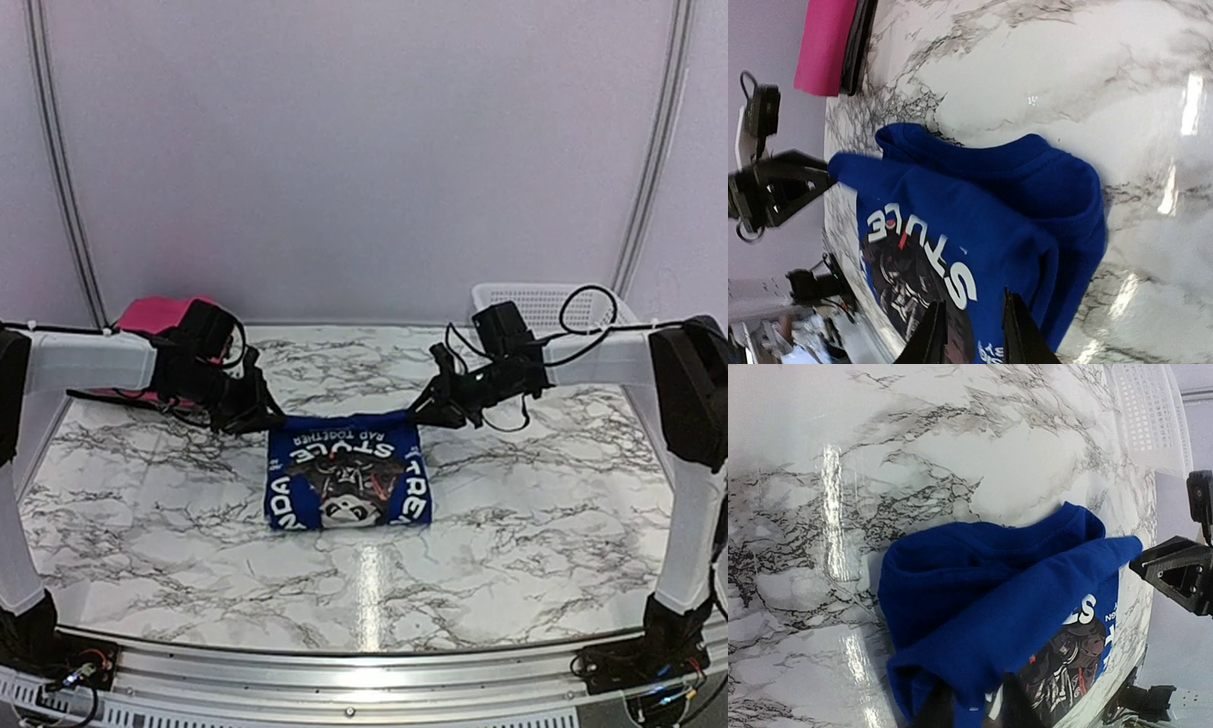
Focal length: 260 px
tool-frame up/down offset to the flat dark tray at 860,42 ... 0.130 m up
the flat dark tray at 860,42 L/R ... left
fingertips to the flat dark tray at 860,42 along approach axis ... 0.351 m
